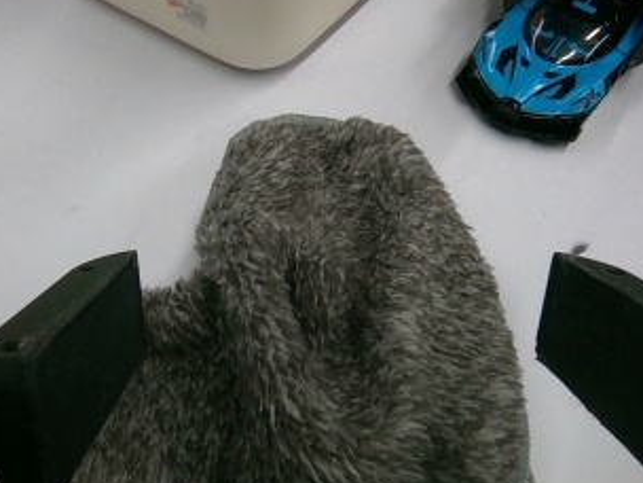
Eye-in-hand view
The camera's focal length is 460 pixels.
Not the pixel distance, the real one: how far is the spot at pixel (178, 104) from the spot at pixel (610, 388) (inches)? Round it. They're about 9 inches apart.
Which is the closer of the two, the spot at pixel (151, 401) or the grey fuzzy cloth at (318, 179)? It looks like the spot at pixel (151, 401) is nearer.
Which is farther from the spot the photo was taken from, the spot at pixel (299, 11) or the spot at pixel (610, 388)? The spot at pixel (299, 11), I'd say.
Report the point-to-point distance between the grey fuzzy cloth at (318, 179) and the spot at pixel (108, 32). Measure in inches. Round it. Somewhere around 7 inches.
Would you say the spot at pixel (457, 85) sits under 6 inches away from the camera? no
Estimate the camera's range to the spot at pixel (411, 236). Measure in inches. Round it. Close to 6 inches.
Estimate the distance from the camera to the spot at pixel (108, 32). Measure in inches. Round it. I'd say 10 inches.
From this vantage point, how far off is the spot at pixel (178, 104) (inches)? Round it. The camera is 9 inches from the spot at pixel (178, 104).
